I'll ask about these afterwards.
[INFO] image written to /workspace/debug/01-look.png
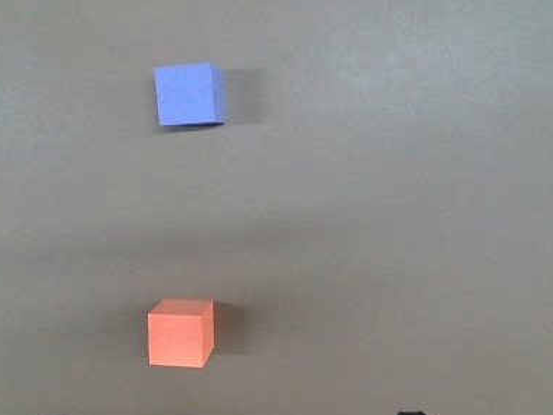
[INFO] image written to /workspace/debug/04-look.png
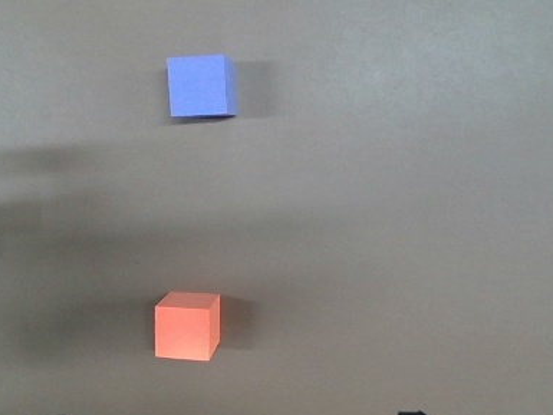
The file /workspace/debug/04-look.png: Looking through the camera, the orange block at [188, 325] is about 612 mm away.
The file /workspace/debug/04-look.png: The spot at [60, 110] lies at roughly 654 mm from the camera.
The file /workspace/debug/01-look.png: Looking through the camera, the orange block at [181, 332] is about 615 mm away.
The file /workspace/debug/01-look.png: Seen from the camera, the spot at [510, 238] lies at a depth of 620 mm.
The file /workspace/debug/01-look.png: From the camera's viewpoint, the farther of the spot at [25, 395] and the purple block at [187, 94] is the spot at [25, 395].
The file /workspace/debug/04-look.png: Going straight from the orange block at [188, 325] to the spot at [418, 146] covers 321 mm.
